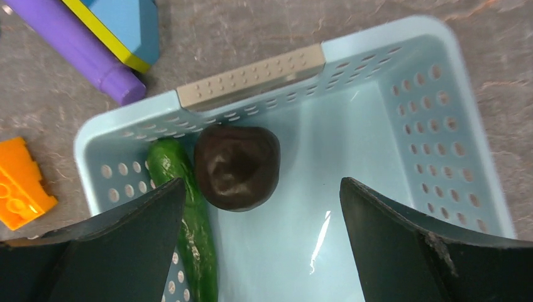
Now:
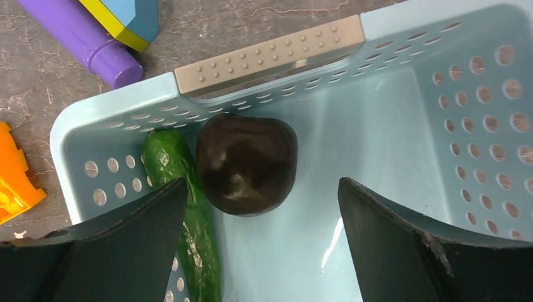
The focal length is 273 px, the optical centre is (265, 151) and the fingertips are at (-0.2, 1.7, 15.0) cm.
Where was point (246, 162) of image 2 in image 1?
[236, 163]
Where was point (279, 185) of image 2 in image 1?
[265, 182]
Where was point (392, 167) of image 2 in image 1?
[365, 166]
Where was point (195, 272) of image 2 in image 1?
[193, 265]
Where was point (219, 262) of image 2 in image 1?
[215, 255]
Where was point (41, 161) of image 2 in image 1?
[53, 171]
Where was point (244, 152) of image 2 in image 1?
[234, 155]
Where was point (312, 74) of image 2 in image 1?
[289, 89]
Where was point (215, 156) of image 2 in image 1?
[210, 159]
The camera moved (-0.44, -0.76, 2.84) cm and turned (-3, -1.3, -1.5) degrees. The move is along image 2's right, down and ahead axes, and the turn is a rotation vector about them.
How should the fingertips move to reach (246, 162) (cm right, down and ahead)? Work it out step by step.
In image 1: (236, 163)
Lens distortion: small
Without the rotation = (236, 163) rotated by (3, 1.3, 1.5) degrees = (242, 148)
Disparity in y = 148 - 162 = -14 px
Pixels from centre = 148 - 151 = -3 px
Depth = (focal length * move down - pixels from centre * move ahead) / disparity = (273 * (-0.76) - (-3) * 2.84) / (-14) = (-207.48 - (-8.52)) / (-14) = -198.96 / (-14) = 14.2 cm
Right of the camera = (x - centre x) * depth / focal length = (246 - 265) * 14.2 / 273 = -1.0 cm
Down from the camera = (y - centre y) * depth / focal length = (162 - 151) * 14.2 / 273 = 0.6 cm
From the fingertips = (right, down, depth) - fingertips = (-1.0, 0.6, 14.2) - (-0.2, 1.7, 15.0) = (-0.8, -1.1, -0.8) cm
Between the fingers? maybe
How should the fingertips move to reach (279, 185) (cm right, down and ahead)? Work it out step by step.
In image 1: (265, 182)
Lens distortion: small
Without the rotation = (265, 182) rotated by (3, 1.3, 1.5) degrees = (271, 168)
Disparity in y = 168 - 185 = -17 px
Pixels from centre = 168 - 151 = 17 px
Depth = (focal length * move down - pixels from centre * move ahead) / disparity = (273 * (-0.76) - 17 * 2.84) / (-17) = (-207.48 - 48.28) / (-17) = -255.76 / (-17) = 15.0 cm
Right of the camera = (x - centre x) * depth / focal length = (279 - 265) * 15.0 / 273 = 0.8 cm
Down from the camera = (y - centre y) * depth / focal length = (185 - 151) * 15.0 / 273 = 1.9 cm
From the fingertips = (right, down, depth) - fingertips = (0.8, 1.9, 15.0) - (-0.2, 1.7, 15.0) = (1.0, 0.2, 0.0) cm
Between the fingers? yes
